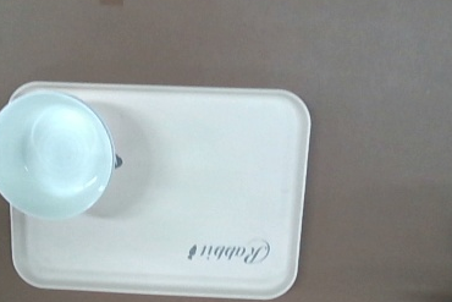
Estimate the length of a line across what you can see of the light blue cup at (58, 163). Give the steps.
Physical size ~ 12.1 cm
Edge pixels: (3, 108), (96, 201)
Size in pixels = sqrt((96 - 3)**2 + (201 - 108)**2) = 132 px
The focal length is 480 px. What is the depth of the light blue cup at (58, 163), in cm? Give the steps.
Distance = focal length * physical size / size in pixels = 480 * 12.1 / 132 = 44.0 cm
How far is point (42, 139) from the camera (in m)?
0.475
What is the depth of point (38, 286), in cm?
52.6
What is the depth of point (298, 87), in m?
0.471
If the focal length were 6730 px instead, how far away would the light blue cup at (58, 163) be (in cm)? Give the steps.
Distance = focal length * physical size / size in pixels = 6730 * 12.1 / 132 = 616.9 cm
